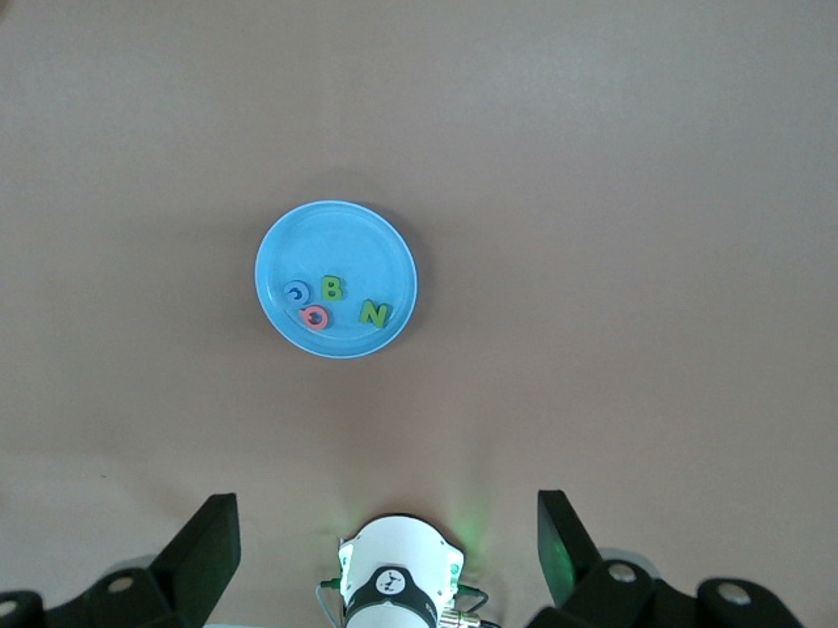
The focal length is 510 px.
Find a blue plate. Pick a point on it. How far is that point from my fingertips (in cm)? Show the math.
Where the fingertips would meet: at (388, 500), depth ≈ 16.4 cm
Blue plate: at (335, 268), depth ≈ 62.8 cm
Ahead = object depth − fingertip depth = 62.8 − 16.4 = 46.4 cm
Right of the fingertips ≈ -9.6 cm
Down from the fingertips ≈ -11.8 cm
Distance = √(ahead² + right² + down²) = √(46.4² + (-9.6)² + (-11.8)²) = 48.8 cm
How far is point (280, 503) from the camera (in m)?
0.759
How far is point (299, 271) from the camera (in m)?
0.631
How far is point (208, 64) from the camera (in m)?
0.566
